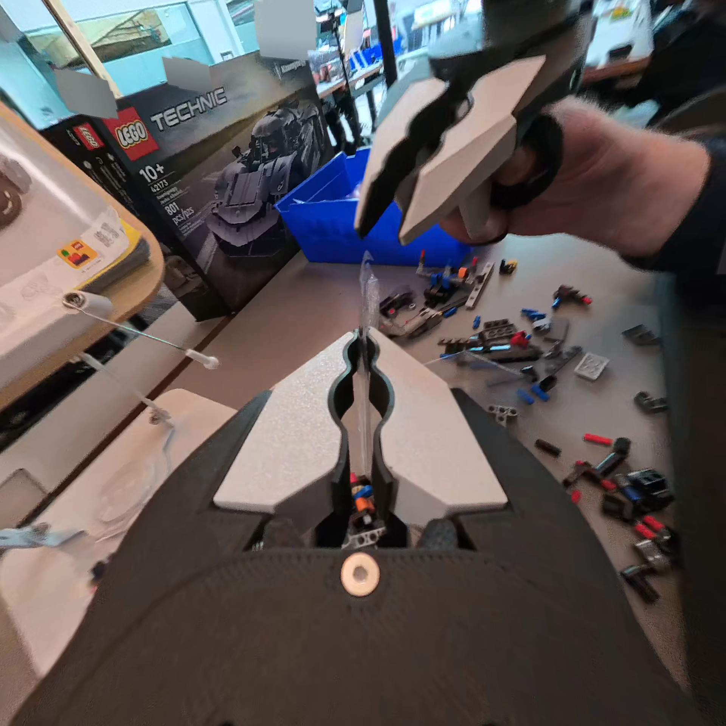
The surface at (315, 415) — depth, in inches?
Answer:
Roughly 3.4 in.
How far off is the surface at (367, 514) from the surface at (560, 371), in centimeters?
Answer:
Roughly 20.4 cm in a straight line.
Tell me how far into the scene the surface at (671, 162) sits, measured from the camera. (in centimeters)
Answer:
Close to 18.7 cm.
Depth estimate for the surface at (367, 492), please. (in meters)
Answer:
Maybe 0.214 m.
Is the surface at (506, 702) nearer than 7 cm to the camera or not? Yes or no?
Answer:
yes
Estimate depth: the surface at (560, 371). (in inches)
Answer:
10.5 in from the camera.
